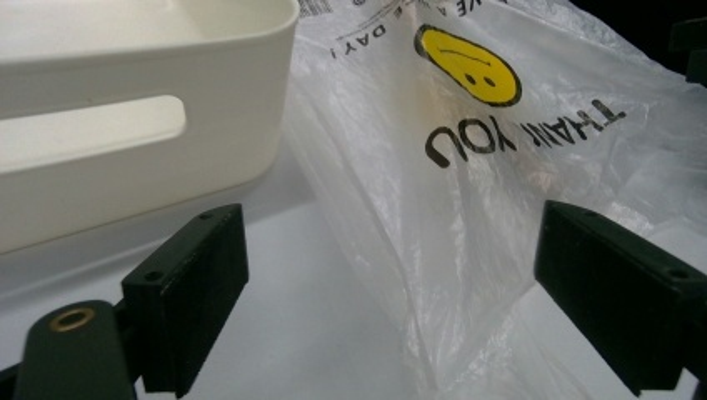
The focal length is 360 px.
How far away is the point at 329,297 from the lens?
0.180m

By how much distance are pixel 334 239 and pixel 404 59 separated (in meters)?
0.222

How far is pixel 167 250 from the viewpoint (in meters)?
0.075

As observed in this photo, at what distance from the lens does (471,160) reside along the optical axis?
0.270 meters

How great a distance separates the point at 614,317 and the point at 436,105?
10.08 inches

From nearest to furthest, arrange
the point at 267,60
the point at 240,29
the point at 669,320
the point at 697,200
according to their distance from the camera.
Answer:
the point at 669,320
the point at 267,60
the point at 240,29
the point at 697,200

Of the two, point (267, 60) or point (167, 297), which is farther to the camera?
point (267, 60)

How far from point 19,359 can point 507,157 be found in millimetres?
297

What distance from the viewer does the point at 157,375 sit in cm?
6.8

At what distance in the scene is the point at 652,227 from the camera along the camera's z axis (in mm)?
259

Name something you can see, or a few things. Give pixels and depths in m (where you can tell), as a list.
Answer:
- bag (467, 167): 0.263 m
- bin (125, 109)

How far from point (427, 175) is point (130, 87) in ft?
0.592

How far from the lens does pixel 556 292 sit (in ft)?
0.305

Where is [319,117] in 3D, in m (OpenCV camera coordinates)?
(-0.026, -0.062, 0.269)

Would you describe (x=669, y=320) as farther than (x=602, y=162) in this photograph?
No

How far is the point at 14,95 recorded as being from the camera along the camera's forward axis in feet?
0.367

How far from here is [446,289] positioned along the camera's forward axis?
0.195m

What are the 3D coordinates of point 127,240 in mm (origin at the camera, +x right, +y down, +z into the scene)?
(-113, 20, 179)
